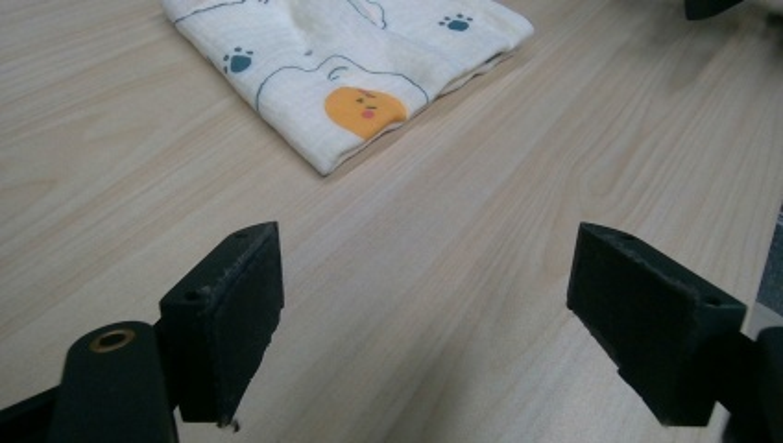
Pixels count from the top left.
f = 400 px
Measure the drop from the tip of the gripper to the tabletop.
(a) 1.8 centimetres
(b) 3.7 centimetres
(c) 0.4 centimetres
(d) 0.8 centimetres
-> (b)
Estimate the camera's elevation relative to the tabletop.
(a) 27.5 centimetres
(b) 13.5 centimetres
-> (b)
